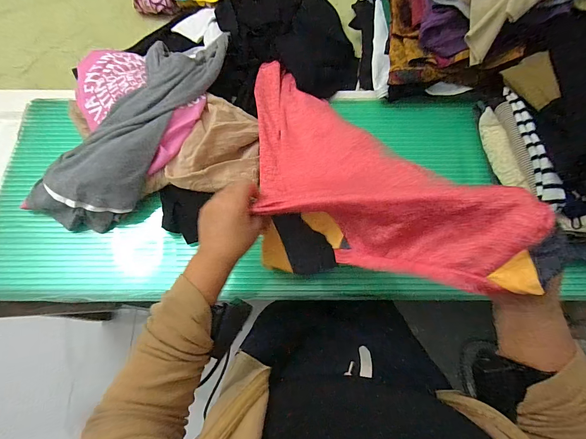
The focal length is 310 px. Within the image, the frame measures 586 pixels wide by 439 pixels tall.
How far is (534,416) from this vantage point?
295mm

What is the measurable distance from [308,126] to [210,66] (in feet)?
0.742

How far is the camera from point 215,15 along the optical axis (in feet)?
2.352

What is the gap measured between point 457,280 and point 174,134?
480mm

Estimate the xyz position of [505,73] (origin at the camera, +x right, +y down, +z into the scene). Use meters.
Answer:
(0.370, -0.255, 0.535)

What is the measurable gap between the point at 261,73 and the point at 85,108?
0.345 metres

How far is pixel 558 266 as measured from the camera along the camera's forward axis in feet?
0.875

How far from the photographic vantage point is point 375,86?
620 millimetres

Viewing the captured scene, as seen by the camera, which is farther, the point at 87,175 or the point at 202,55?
the point at 202,55

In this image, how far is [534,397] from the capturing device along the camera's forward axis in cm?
29.6

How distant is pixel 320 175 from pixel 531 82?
37.2 centimetres

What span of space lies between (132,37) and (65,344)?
3.126 ft

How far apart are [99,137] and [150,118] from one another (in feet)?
0.288

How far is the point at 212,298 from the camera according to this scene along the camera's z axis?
1.213 ft

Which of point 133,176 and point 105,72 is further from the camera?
point 105,72

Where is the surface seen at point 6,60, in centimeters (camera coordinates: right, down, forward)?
(-69.8, -38.8, 74.6)

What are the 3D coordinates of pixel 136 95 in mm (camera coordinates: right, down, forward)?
(-278, -220, 545)

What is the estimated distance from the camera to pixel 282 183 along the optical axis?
20.69 inches

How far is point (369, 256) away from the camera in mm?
371

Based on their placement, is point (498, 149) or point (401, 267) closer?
point (401, 267)

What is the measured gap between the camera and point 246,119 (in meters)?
0.582

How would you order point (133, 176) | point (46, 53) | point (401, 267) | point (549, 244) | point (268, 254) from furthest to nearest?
point (46, 53) > point (133, 176) > point (268, 254) > point (401, 267) > point (549, 244)

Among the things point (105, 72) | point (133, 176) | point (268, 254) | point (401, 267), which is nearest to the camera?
point (401, 267)
